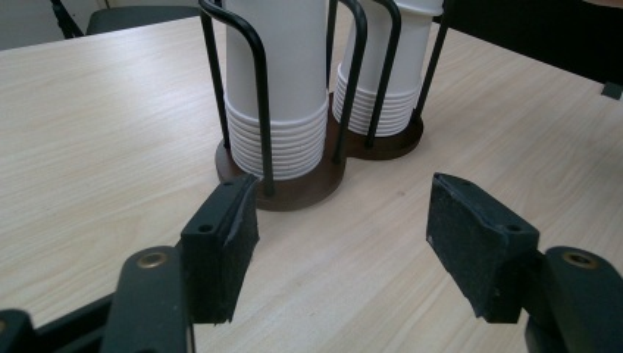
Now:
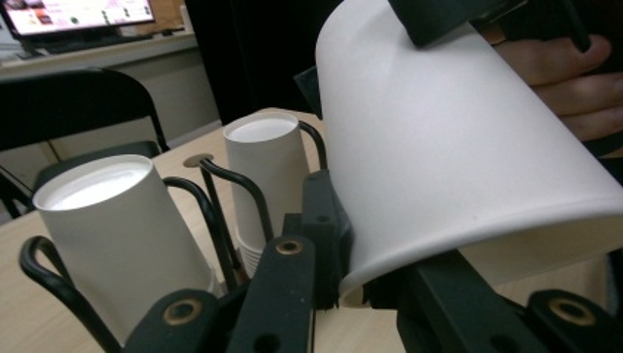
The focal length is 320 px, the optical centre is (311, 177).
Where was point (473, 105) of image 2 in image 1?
out of view
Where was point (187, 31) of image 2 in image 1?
out of view
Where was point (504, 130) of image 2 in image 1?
out of view
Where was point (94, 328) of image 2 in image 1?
[262, 81]
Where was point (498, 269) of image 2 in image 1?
out of view
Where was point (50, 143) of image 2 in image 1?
out of view
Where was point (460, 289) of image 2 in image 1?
on the gripper
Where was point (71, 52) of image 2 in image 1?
out of view
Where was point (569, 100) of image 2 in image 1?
out of view
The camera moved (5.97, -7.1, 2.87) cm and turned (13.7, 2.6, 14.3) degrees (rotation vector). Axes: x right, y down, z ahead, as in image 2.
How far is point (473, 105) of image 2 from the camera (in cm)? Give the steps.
Match in image 1: out of view, so can't triangulate
Estimated depth ≈ 7.3 cm
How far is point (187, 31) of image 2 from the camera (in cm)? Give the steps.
Match in image 1: out of view, so can't triangulate
Estimated depth ≈ 170.0 cm
